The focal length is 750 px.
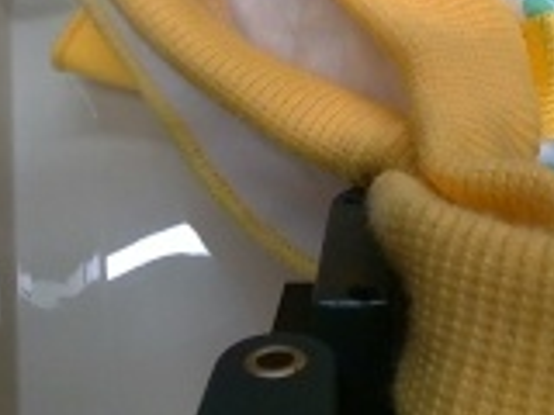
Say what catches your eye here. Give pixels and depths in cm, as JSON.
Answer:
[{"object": "garment", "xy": [521, 357], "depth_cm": 6.7}]

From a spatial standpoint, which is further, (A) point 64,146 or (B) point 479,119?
(A) point 64,146

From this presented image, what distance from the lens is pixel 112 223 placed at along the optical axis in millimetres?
196

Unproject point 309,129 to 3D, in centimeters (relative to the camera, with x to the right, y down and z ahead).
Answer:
(0.5, -1.1, 10.5)

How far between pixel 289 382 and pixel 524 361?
0.022 m

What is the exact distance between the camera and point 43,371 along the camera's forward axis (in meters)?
0.184

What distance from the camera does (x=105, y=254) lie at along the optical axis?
19.3 centimetres

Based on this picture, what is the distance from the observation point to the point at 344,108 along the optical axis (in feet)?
0.343

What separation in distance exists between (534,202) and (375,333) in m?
0.022

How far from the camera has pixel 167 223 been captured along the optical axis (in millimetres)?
195

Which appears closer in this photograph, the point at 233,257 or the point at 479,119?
the point at 479,119

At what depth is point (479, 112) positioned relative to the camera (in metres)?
0.091

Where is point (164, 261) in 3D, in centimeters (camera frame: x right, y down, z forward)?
(-2.7, 1.3, 19.1)

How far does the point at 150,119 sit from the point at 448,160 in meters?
0.132

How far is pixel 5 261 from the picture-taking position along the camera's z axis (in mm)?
189

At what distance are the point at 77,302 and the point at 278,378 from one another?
0.127m

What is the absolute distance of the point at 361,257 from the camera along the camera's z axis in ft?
0.285
